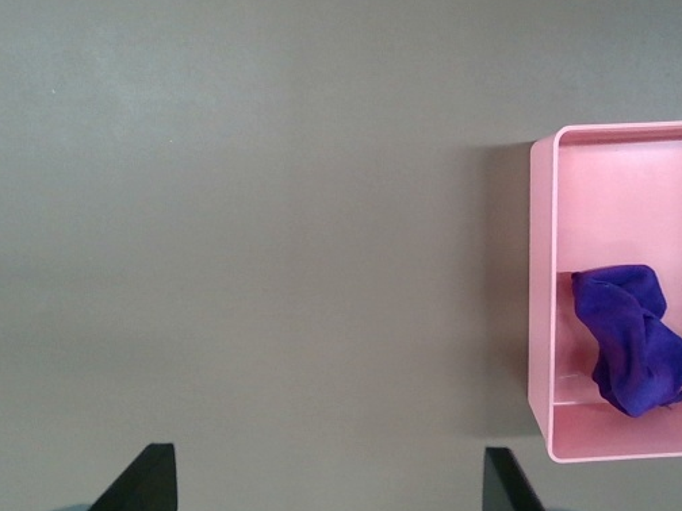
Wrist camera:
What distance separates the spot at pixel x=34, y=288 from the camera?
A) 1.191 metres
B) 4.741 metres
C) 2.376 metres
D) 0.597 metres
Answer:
D
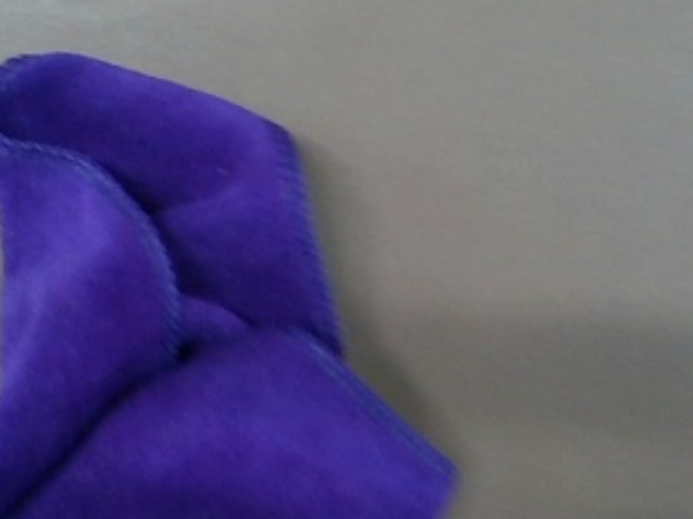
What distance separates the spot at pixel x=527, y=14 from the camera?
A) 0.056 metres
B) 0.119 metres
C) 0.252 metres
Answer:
C
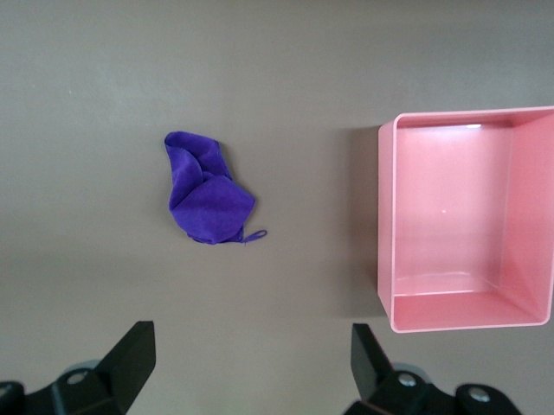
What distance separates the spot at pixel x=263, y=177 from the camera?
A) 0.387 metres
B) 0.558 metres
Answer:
B
